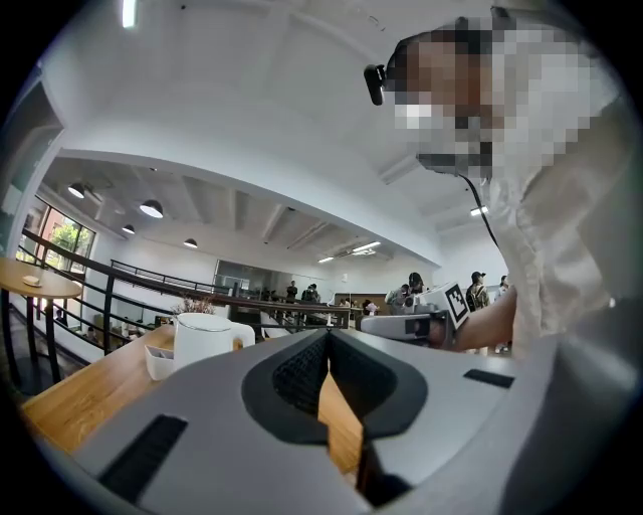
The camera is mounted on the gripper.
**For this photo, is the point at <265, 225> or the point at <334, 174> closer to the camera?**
point at <334, 174>

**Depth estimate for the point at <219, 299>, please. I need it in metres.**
1.16

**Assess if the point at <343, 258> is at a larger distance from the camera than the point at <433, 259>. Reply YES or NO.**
YES

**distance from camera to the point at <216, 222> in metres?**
5.31

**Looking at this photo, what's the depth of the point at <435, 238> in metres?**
3.70

